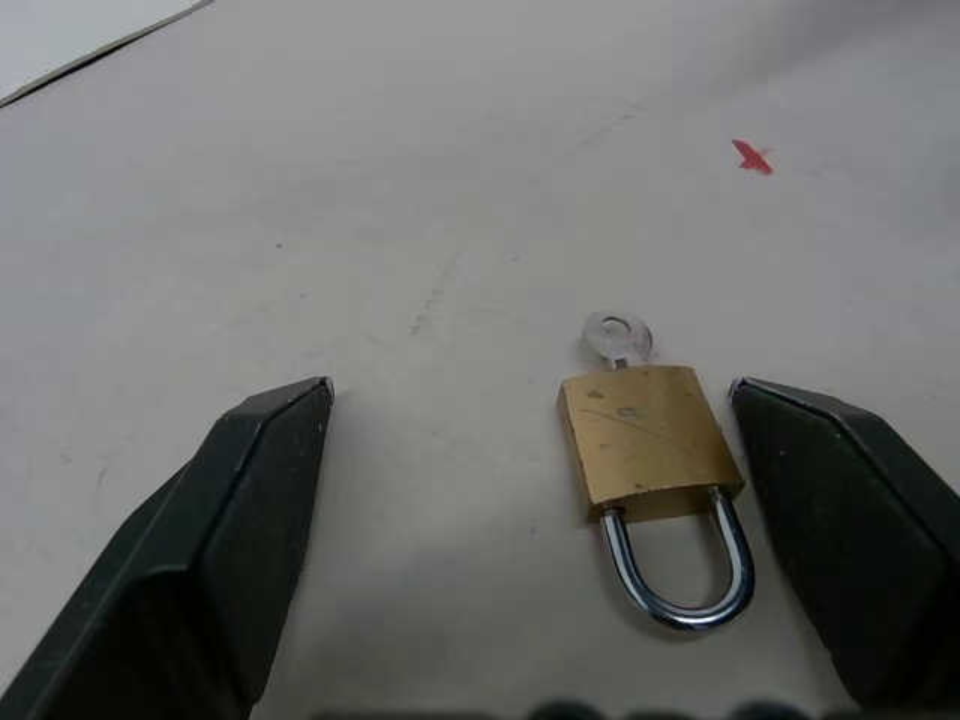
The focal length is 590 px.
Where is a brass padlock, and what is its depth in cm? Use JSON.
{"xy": [651, 456], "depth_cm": 8.9}
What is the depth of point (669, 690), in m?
0.079
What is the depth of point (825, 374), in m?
0.106
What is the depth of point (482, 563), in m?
0.089
